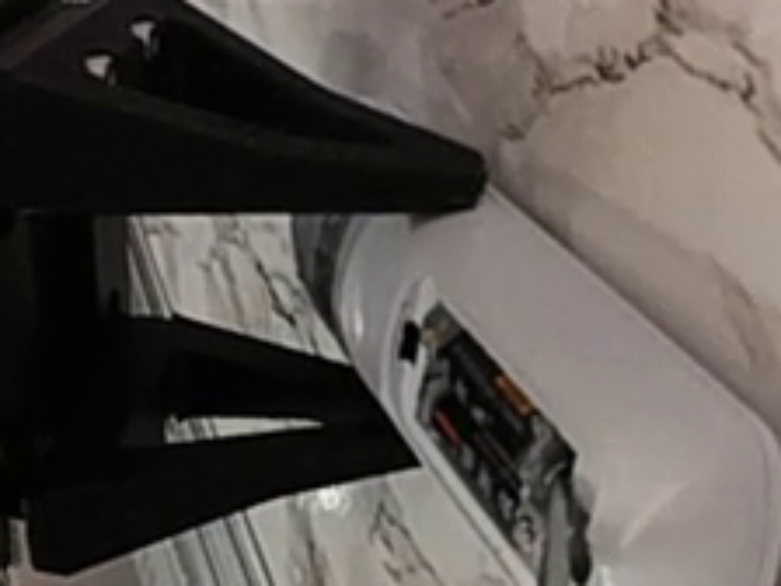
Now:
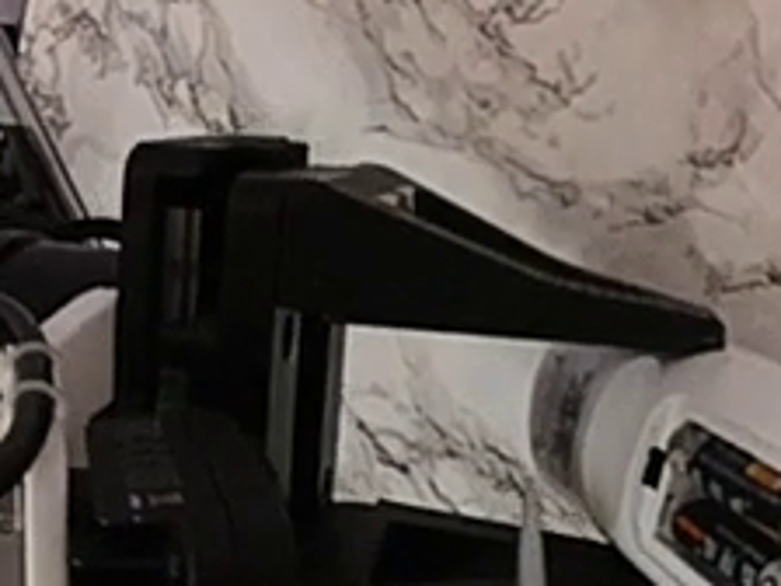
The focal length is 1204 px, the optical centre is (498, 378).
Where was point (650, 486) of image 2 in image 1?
moved
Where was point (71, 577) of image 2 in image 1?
moved
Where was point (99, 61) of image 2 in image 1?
out of view
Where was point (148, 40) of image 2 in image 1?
out of view
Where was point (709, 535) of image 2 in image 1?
moved
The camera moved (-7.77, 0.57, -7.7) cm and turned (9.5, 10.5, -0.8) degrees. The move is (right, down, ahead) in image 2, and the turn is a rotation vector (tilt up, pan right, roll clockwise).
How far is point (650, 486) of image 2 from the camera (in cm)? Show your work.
Match in image 1: it moved, so can't triangulate
Estimated depth ≈ 20.8 cm
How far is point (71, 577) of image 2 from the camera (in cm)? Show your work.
Match in image 1: it moved, so can't triangulate
Estimated depth ≈ 12.6 cm
